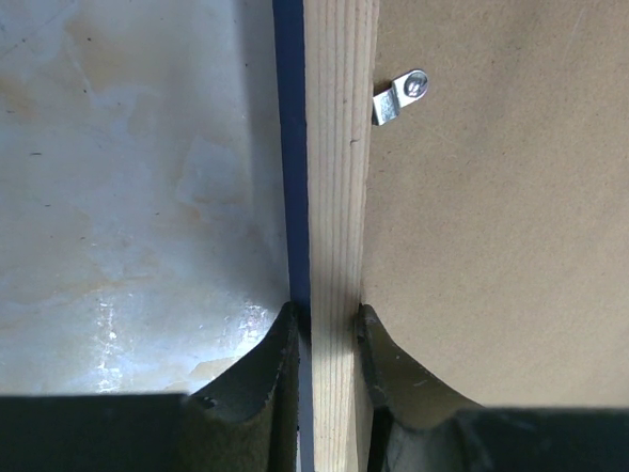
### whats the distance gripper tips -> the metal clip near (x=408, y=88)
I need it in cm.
7.3 centimetres.

